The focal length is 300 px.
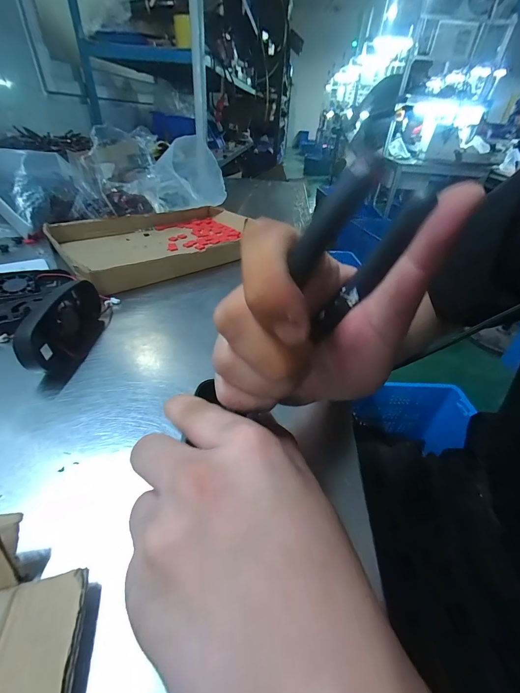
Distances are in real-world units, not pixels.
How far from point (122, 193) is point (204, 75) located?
0.833m

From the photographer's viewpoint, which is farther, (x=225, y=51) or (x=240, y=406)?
(x=225, y=51)

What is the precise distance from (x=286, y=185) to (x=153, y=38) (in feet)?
2.259

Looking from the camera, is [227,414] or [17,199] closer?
[227,414]

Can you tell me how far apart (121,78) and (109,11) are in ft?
0.878

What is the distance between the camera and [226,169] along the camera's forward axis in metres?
1.928

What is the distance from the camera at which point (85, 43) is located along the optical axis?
101.5 centimetres

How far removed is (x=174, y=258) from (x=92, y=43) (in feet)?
3.981

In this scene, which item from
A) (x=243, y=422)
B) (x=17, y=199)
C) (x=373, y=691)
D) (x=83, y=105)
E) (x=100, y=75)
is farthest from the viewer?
(x=100, y=75)

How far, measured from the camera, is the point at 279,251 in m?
0.103

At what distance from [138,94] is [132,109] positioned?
107 millimetres

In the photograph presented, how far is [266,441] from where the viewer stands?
0.384 feet

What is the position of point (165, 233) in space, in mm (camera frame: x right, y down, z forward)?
(-179, -213, 559)

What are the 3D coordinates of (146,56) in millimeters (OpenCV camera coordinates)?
(-404, -1036, 1057)

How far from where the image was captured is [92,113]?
109.7cm

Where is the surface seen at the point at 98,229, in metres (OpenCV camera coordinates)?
(-0.288, -0.208, 0.527)

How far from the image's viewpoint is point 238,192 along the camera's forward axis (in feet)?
3.524

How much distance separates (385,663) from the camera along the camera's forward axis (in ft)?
0.282

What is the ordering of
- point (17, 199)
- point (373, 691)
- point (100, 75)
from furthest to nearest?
1. point (100, 75)
2. point (17, 199)
3. point (373, 691)

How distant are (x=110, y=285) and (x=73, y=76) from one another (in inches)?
46.85

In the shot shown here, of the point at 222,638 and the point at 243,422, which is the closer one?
the point at 222,638

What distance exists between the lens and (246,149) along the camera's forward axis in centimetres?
234.6

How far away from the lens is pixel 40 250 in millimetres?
510
